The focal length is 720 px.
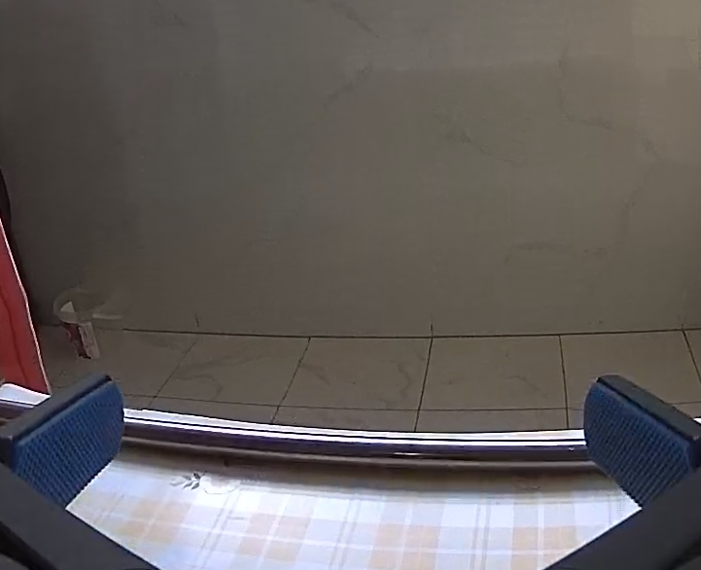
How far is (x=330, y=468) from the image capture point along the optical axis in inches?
24.55

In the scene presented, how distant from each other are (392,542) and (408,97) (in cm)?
109.4

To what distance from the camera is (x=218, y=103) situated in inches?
61.08

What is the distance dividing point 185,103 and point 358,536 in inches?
48.91

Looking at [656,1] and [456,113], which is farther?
[456,113]

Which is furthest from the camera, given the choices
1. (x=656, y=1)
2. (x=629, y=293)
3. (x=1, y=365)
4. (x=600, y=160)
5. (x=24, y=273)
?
(x=24, y=273)

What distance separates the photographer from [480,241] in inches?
61.89

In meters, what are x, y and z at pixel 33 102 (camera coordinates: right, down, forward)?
(-0.789, -0.437, 1.641)

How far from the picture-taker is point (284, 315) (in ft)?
5.78

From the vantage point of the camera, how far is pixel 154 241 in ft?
5.72

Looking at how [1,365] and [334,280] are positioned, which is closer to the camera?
[1,365]

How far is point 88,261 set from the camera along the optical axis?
5.942ft

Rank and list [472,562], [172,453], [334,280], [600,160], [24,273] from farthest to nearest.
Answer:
[24,273] → [334,280] → [600,160] → [172,453] → [472,562]

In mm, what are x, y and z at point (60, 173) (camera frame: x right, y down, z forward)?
(-731, -268, 1715)

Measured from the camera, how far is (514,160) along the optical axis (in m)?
1.47

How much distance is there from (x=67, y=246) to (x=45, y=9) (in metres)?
0.62

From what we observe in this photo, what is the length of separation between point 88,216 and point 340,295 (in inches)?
26.30

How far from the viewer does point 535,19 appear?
133.1 cm

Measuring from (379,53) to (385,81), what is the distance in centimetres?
5.8

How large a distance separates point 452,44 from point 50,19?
945mm

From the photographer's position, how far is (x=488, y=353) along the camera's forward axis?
162.2 cm

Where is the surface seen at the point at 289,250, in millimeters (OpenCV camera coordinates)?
(-142, -79, 1680)
